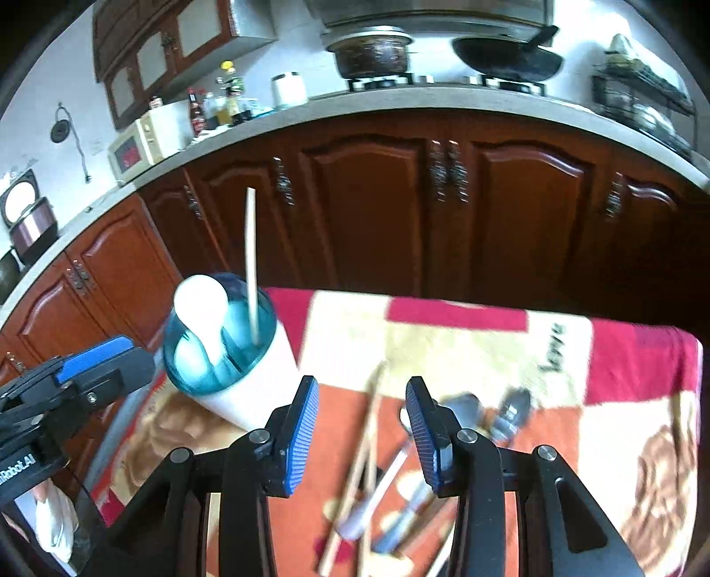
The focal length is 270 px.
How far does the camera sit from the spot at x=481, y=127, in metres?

0.417

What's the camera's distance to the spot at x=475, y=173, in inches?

19.6

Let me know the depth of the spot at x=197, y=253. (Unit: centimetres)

97.2

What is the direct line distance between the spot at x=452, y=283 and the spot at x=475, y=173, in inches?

12.5

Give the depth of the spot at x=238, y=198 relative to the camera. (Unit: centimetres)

72.9

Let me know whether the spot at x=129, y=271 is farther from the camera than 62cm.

yes

